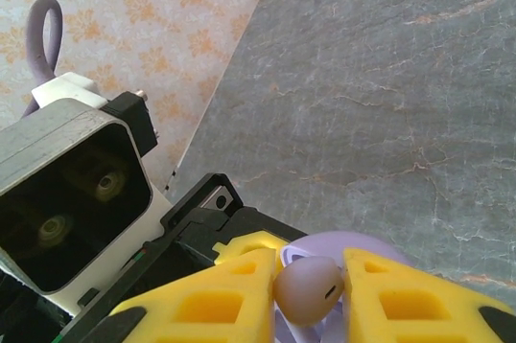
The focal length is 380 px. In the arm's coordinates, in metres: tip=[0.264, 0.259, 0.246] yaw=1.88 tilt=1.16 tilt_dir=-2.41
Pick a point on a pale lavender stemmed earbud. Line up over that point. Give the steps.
Pale lavender stemmed earbud: at (307, 286)
Spot straight below the gripper: (312, 266)
Error right in the image ~ 0.004 m
Error up in the image ~ -0.005 m
Image right, in the arm's axes = (cos(yaw), sin(yaw)) = (cos(1.88), sin(1.88)) = (-0.304, 0.953)
Image up, in the arm's axes = (-sin(yaw), cos(yaw)) = (-0.953, -0.304)
Move = error right * image right + error up * image up = 0.004 * (-0.304, 0.953) + (-0.005) * (-0.953, -0.304) = (0.004, 0.005) m
Target = tip + move = (0.264, 0.259) + (0.004, 0.005) = (0.268, 0.264) m
Distance to move = sqrt(0.004**2 + 0.005**2) = 0.006 m
Lined up already (within 0.02 m)? 0.006 < 0.02, so yes
